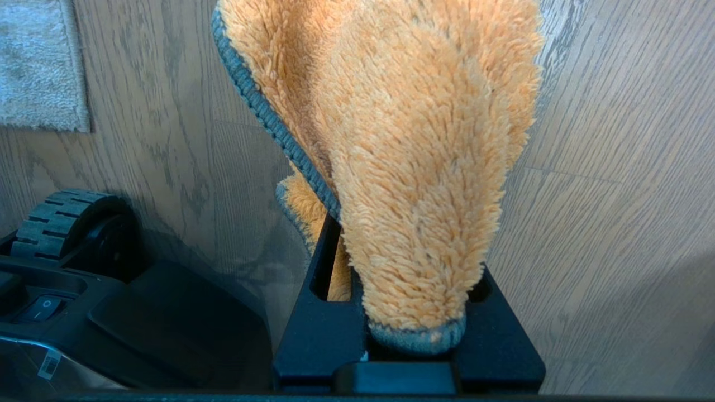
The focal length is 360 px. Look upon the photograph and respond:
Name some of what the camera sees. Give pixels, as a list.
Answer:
- cloth [401, 140]

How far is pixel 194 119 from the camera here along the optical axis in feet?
1.369

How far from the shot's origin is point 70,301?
0.326m

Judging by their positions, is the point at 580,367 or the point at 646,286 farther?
the point at 580,367

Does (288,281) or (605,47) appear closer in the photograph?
(605,47)

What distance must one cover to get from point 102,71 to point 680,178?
0.659 m

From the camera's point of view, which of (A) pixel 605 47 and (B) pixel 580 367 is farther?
(B) pixel 580 367

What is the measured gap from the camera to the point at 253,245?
19.06 inches

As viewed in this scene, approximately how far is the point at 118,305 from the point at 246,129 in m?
0.224

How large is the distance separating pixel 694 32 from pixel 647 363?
449 millimetres

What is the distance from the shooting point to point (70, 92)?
401 millimetres

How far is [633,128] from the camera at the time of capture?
1.225 ft

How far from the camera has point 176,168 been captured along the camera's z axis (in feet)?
1.465

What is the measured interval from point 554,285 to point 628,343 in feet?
0.531

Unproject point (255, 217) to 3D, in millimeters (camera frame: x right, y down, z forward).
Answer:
(-135, 20, 466)

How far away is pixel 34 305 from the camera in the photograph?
316 mm

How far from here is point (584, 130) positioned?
1.237ft

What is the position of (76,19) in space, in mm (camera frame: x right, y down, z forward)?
(-300, -195, 376)
